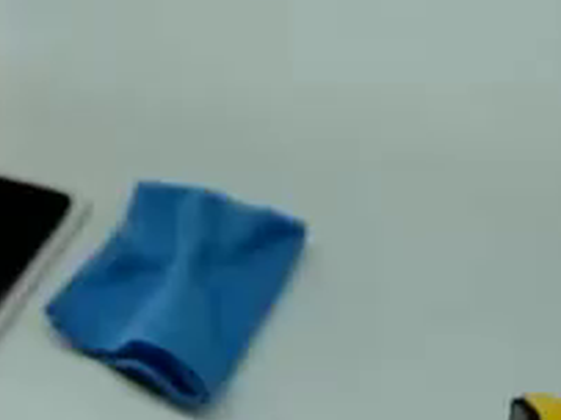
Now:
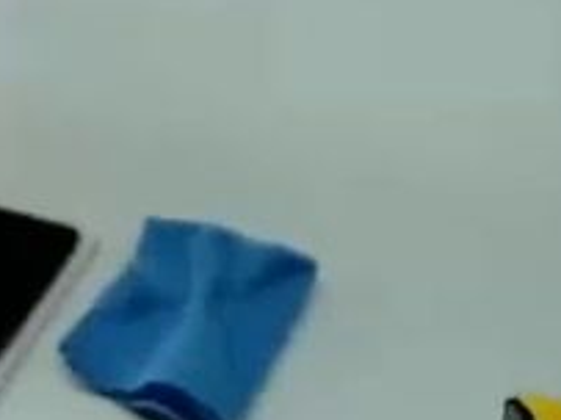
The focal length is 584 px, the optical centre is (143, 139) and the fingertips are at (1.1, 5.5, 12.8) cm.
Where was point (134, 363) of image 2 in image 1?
[117, 323]
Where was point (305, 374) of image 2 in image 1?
[293, 338]
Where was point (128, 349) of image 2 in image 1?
[112, 309]
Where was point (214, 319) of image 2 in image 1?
[199, 281]
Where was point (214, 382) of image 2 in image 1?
[197, 344]
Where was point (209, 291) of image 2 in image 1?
[194, 253]
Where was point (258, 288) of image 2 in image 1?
[245, 252]
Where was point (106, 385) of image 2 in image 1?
[90, 345]
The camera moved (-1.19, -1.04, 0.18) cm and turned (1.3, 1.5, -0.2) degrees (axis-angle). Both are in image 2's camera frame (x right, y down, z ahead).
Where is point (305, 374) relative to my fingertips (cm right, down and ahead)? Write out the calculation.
Match in image 1: (293, 338)
Lens distortion: too large to triangulate
Depth: about 21.8 cm
Right of the camera: about 6.6 cm
Down from the camera: about 9.6 cm
Offset = (right, down, depth) - fingertips = (6.6, 9.6, 21.8) - (1.1, 5.5, 12.8) = (5.5, 4.1, 9.0) cm
Would closing now pinch that exact spot? no
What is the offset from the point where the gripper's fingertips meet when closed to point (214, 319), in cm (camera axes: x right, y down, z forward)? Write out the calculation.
Match in image 1: (199, 281)
Lens distortion: small
With the camera's turn undone = (199, 281) rotated by (-1.3, -1.5, 0.2) degrees = (183, 295)
Parallax in x = 183 - 214 = -31 px
Pixels from centre = 183 - 143 = 40 px
Depth = (focal length * move right - pixels from centre * move ahead) / parallax = (584 * (-1.19) - 40 * 0.18) / (-31) = (-694.96 - 7.2) / (-31) = -702.16 / (-31) = 22.7 cm
Right of the camera: about 2.9 cm
Down from the camera: about 7.2 cm
Offset = (right, down, depth) - fingertips = (2.9, 7.2, 22.7) - (1.1, 5.5, 12.8) = (1.8, 1.7, 9.9) cm
Would closing now pinch that exact spot? no
